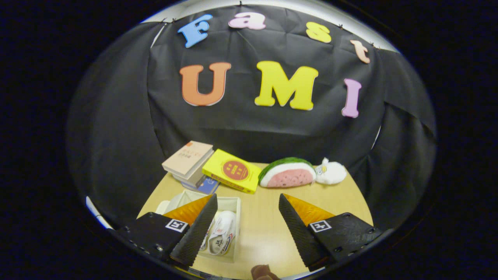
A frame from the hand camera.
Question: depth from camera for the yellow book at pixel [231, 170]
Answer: Its depth is about 17.1 in.

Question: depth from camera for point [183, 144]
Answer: Its depth is about 28.5 in.

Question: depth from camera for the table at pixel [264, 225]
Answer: Its depth is about 11.8 in.

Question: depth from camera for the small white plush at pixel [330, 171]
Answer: Its depth is about 16.1 in.

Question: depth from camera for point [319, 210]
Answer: Its depth is about 3.5 in.

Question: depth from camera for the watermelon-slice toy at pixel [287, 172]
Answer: Its depth is about 15.6 in.

